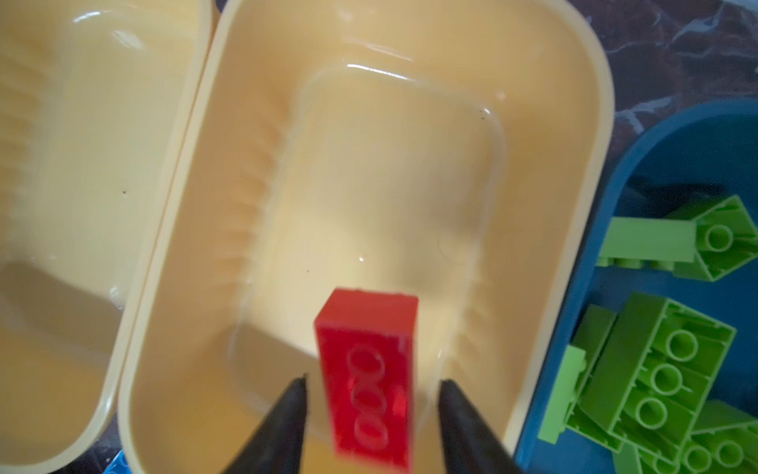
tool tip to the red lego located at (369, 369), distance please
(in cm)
1.7 cm

